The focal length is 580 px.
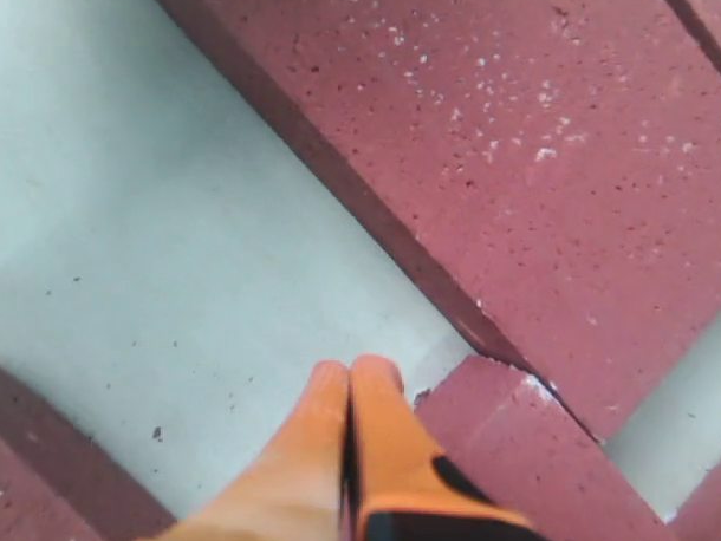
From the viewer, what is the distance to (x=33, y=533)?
0.154 metres

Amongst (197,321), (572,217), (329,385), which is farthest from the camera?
(197,321)

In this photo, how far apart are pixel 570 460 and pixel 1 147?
210 mm

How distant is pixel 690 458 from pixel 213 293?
0.686 feet

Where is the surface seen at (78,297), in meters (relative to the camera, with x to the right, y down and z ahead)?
(-0.096, 0.009, 0.200)

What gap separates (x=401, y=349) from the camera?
0.735 ft

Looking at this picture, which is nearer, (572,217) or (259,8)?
(259,8)

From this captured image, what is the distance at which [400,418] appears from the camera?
0.092m

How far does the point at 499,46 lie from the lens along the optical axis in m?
0.180

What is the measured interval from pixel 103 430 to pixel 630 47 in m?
0.218

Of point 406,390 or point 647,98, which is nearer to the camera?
point 647,98

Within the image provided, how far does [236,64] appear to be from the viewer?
7.18 inches

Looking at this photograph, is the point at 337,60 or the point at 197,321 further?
the point at 197,321

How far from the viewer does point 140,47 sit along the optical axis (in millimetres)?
201

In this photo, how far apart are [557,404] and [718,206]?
8.8cm

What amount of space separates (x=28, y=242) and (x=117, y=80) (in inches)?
2.47

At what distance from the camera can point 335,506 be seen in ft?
0.227

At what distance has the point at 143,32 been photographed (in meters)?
0.202

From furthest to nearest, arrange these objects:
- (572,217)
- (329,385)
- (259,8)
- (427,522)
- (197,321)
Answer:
1. (197,321)
2. (572,217)
3. (259,8)
4. (329,385)
5. (427,522)

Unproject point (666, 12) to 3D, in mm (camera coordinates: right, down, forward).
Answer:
(101, -85, 192)

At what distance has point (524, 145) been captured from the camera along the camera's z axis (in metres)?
0.183

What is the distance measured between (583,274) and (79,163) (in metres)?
0.172

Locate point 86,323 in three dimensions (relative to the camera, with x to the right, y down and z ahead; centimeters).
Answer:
(-9.3, 1.8, 20.0)
